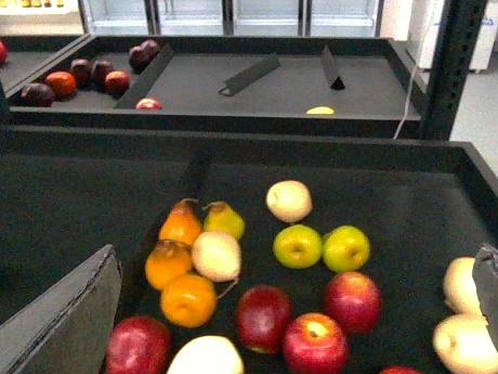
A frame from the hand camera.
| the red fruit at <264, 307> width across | 7.0 centimetres. |
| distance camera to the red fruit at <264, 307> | 57.7 centimetres. |
